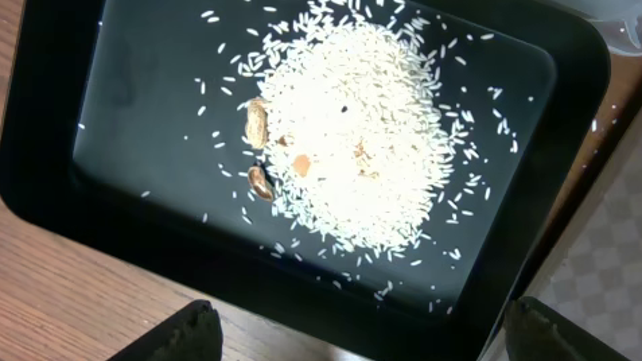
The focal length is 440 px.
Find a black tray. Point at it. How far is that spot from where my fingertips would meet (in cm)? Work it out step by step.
Where the fingertips would meet: pixel (354, 322), depth: about 9.5 cm
Black tray: pixel (76, 174), depth: about 26.8 cm
Forward = object depth - fingertip depth = 26.8 - 9.5 = 17.3 cm
Right of the fingertips: about -17.4 cm
Down from the fingertips: about -3.0 cm
Total distance = sqrt(forward^2 + right^2 + down^2) = sqrt(17.3^2 + (-17.4)^2 + (-3.0)^2) = 24.7 cm
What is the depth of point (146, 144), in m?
0.26
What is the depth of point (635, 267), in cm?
24.0
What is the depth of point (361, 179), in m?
0.25
